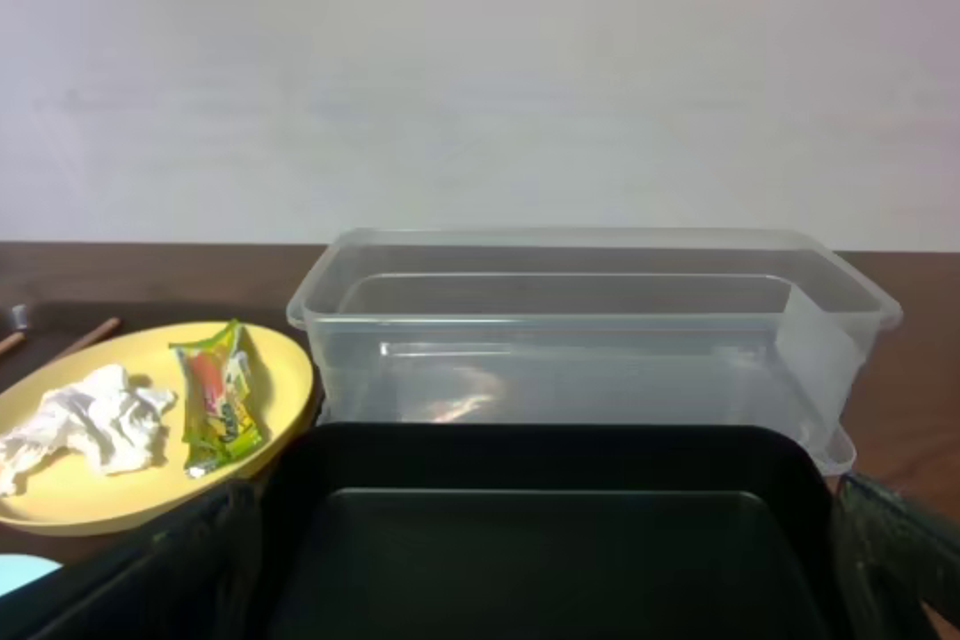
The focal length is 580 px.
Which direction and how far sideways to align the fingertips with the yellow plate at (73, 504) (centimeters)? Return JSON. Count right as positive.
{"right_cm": -24.3}

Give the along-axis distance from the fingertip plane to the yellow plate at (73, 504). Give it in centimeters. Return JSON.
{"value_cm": 15.9}

